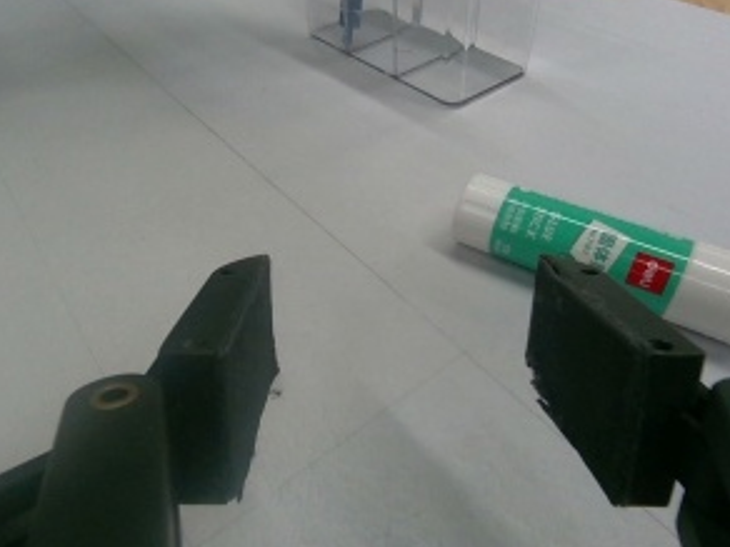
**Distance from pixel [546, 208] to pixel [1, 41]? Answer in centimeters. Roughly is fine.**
~37 centimeters.

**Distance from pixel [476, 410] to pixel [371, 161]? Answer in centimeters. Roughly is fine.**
~13 centimeters.

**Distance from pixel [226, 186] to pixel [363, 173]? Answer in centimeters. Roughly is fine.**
~6 centimeters.

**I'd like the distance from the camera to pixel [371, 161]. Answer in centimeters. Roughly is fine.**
~24 centimeters.

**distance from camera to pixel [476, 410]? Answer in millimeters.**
~155 millimeters.

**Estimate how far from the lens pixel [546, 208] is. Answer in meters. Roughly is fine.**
~0.18 meters.

